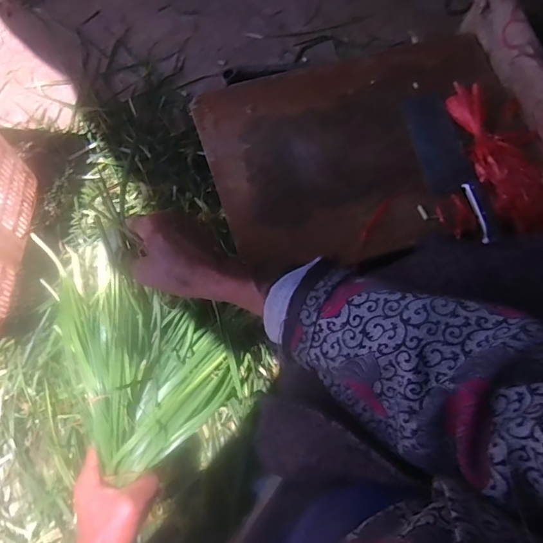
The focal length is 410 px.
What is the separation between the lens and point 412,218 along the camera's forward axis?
0.639 m

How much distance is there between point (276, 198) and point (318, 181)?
7.1 cm

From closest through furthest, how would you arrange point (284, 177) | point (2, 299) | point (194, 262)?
1. point (194, 262)
2. point (284, 177)
3. point (2, 299)

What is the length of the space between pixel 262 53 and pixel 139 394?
100.2 cm

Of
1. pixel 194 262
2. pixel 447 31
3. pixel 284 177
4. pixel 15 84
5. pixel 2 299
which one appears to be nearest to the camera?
pixel 194 262

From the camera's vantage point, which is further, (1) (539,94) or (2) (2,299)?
(2) (2,299)

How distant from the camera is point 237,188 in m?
0.633

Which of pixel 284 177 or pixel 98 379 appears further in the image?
pixel 284 177

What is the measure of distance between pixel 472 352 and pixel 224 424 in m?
0.396

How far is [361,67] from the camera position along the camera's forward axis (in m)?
0.707

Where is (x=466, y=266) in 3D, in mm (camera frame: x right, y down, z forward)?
(181, -4, 385)

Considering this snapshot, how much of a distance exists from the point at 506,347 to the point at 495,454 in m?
0.066

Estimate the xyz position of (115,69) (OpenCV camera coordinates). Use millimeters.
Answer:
(-408, -529, 1083)

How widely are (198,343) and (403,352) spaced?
0.804ft

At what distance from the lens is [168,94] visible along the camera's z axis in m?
1.058

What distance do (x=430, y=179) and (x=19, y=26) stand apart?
1.167 m

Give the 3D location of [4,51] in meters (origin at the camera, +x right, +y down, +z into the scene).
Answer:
(-0.699, -0.575, 1.083)

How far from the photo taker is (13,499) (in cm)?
74.3

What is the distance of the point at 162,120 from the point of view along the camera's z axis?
1020mm

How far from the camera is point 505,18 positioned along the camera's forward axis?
66.9 cm

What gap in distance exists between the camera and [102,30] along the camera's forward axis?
45.09 inches

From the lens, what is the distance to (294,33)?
3.735ft

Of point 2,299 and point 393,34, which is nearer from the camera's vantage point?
point 2,299
